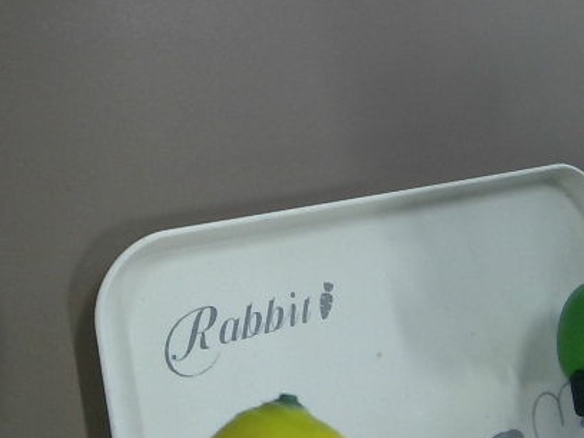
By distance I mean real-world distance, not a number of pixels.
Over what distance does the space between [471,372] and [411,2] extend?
202mm

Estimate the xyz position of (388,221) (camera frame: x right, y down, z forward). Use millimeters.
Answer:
(49, 1, 346)

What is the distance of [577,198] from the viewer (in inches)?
16.30

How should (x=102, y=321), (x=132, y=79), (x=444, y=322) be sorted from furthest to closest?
(x=444, y=322) > (x=132, y=79) > (x=102, y=321)

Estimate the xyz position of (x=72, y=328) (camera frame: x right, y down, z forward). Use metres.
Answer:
(-0.088, 0.044, 0.262)

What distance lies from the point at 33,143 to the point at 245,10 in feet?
0.403

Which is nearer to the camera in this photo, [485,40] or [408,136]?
[408,136]

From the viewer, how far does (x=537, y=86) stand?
415 mm

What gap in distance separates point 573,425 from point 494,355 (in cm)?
6.8

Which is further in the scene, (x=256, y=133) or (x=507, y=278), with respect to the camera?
(x=507, y=278)

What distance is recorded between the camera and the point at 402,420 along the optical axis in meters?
0.337

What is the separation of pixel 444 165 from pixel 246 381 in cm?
16.2

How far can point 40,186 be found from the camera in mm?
261

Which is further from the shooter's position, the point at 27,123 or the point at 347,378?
the point at 347,378

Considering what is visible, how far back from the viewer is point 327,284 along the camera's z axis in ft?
1.062

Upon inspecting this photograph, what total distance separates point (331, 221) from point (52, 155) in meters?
0.136

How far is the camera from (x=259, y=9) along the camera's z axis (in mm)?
323

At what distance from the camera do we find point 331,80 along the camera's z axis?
0.339m

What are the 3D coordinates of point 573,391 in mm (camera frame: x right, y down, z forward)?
(142, 87, 359)

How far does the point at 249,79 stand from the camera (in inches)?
12.44

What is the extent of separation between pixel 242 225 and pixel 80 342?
0.277 feet

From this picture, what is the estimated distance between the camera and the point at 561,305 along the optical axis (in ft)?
1.315

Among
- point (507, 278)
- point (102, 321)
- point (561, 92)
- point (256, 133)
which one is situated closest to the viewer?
point (102, 321)
